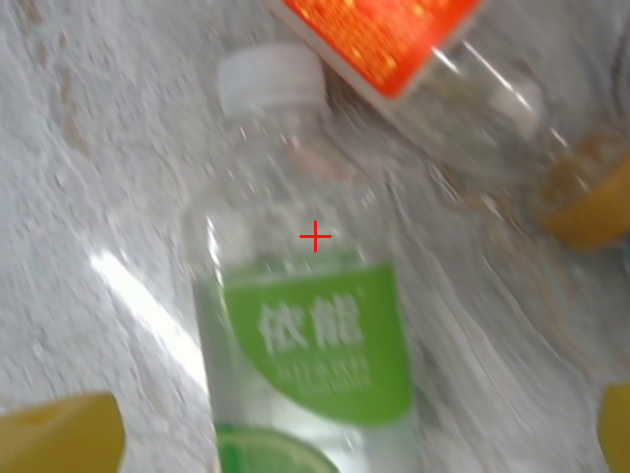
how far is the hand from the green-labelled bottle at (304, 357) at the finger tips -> 3.4 centimetres
